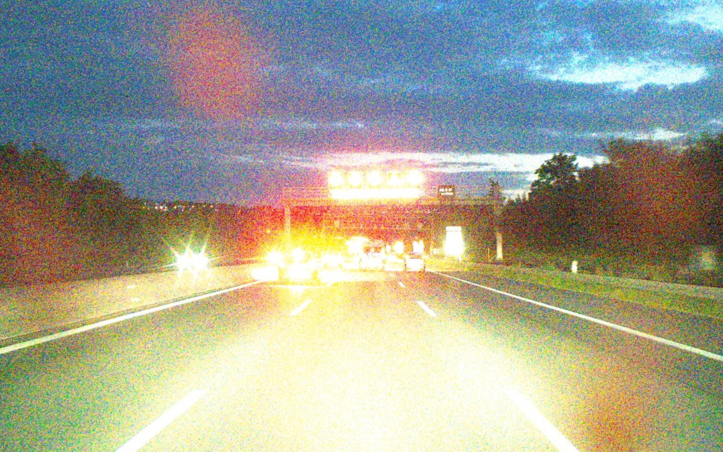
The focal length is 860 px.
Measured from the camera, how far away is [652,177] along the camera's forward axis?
4018 cm

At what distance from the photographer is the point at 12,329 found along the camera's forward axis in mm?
14635

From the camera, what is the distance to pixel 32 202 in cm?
7610

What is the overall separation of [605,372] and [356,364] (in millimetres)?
3304

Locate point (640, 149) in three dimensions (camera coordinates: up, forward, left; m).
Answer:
(4.22, 49.10, -16.14)

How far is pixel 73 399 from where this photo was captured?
8.68 metres

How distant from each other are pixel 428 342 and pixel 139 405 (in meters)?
6.94

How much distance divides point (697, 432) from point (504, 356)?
5472 mm

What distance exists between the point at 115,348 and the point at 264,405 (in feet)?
17.9

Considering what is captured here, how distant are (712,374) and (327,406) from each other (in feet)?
18.2

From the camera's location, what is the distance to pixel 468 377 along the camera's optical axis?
1055cm

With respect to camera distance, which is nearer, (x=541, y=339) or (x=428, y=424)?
(x=428, y=424)

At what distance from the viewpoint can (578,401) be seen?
29.0 ft

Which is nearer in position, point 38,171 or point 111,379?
point 111,379

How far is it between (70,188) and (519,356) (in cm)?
7469

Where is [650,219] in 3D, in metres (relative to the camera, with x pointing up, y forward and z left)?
(0.32, 41.32, -14.12)

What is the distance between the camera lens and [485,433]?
723 cm

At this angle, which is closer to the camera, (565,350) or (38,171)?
(565,350)

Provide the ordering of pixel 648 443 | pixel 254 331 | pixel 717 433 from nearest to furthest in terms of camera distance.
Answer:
pixel 648 443
pixel 717 433
pixel 254 331

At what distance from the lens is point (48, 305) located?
16.6m

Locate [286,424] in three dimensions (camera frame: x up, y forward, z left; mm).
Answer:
(-1666, 7520, 664)

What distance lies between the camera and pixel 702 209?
37.6 meters

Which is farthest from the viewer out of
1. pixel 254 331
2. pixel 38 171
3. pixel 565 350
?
pixel 38 171
